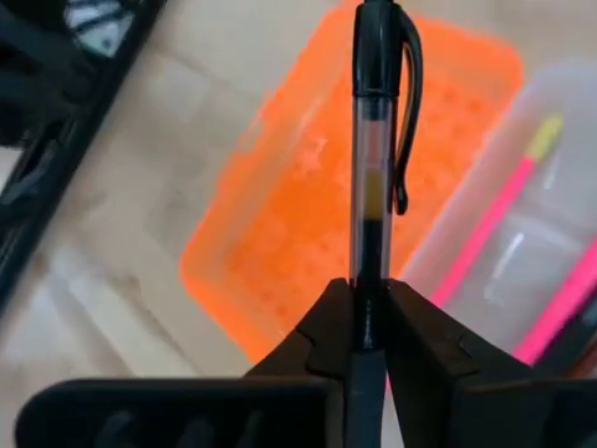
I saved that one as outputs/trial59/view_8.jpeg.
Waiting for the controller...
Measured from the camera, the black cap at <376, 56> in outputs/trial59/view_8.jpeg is 7.5 cm away.
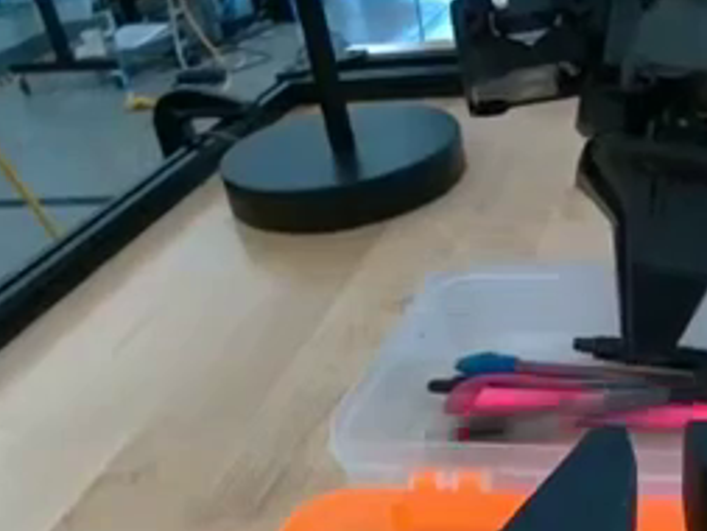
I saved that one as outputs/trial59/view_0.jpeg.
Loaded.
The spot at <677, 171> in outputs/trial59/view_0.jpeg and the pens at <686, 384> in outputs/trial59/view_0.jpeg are 9.2 cm apart.
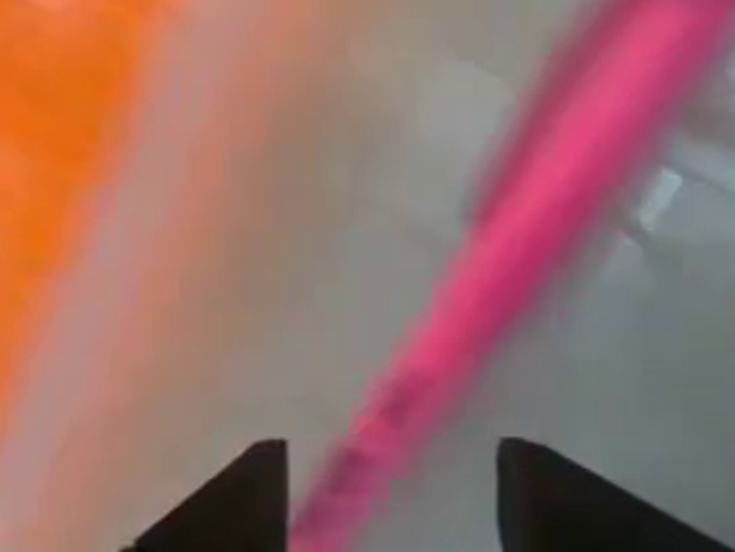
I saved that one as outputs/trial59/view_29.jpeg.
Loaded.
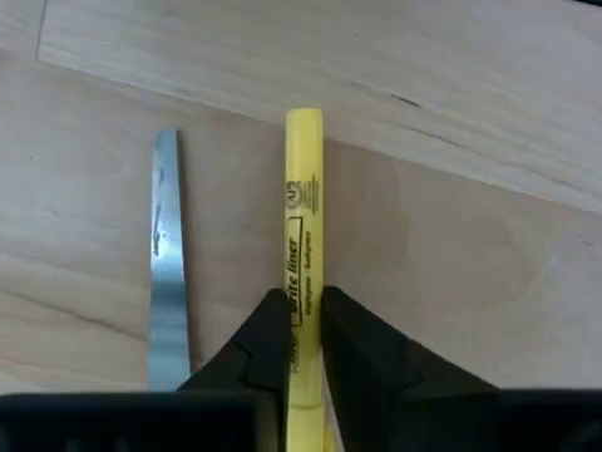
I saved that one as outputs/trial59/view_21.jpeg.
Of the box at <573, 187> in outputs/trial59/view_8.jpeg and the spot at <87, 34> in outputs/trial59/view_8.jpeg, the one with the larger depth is the spot at <87, 34> in outputs/trial59/view_8.jpeg.
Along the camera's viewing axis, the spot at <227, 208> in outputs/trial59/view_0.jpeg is 63.1 cm out.
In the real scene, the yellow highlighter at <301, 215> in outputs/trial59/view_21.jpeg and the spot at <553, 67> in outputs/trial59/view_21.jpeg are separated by 5.9 cm, point to point.
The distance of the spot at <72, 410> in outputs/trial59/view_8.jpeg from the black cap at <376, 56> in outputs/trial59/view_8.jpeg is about 7.1 cm.
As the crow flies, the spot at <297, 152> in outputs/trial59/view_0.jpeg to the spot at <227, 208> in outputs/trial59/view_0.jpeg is 5.9 cm.
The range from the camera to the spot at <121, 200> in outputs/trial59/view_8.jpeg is 37.2 cm.
